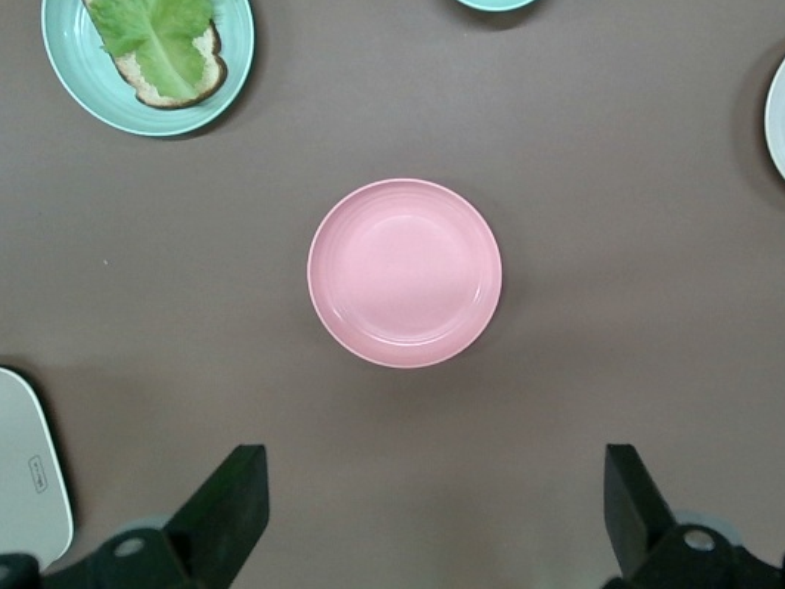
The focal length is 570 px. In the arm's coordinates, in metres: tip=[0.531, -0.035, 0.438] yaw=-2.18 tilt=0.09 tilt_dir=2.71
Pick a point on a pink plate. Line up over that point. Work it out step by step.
Pink plate: pixel (405, 264)
Spot straight below the gripper: (457, 227)
Gap right in the image ~ -0.056 m
Gap up in the image ~ -0.038 m
Image right, in the arm's axes = (cos(yaw), sin(yaw)) = (cos(-2.18), sin(-2.18)) = (-0.572, -0.820)
Image up, in the arm's axes = (-sin(yaw), cos(yaw)) = (0.820, -0.572)
Move = gap right * image right + gap up * image up = -0.056 * (-0.572, -0.820) + (-0.038) * (0.820, -0.572) = (0.001, 0.068) m
Goal = tip + move = (0.531, -0.035) + (0.001, 0.068) = (0.532, 0.033) m
Distance to move = sqrt(0.001**2 + 0.068**2) = 0.068 m
Lined up before moving (within 0.02 m)? 0.068 >= 0.02, so no
